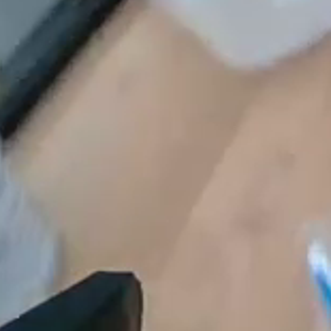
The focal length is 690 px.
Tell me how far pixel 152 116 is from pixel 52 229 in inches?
4.64

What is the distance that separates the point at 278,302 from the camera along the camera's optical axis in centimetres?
35.3

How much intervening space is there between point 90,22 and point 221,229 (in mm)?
250

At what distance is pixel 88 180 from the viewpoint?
0.46 meters

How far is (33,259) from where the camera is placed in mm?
372

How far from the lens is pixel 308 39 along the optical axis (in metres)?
0.48

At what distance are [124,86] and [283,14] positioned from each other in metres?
0.13

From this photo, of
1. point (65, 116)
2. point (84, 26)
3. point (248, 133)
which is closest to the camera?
point (248, 133)

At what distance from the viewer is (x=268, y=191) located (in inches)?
16.04

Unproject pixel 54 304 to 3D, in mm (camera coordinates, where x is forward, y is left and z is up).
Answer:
(90, 14, -18)

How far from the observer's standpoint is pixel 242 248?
38.4cm

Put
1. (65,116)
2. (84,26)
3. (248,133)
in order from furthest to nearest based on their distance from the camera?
(84,26), (65,116), (248,133)

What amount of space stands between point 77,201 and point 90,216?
17 millimetres

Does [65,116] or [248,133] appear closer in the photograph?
[248,133]

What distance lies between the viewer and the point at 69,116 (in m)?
0.51

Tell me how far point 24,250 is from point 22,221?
0.01m

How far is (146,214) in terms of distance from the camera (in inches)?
16.67

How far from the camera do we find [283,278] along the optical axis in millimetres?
362

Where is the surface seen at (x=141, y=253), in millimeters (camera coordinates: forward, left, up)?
(403, 12, -50)

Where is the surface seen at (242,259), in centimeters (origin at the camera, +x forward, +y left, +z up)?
(37.9, -4.3, -5.2)

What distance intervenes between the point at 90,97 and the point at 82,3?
0.358 feet

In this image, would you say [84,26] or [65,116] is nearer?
[65,116]
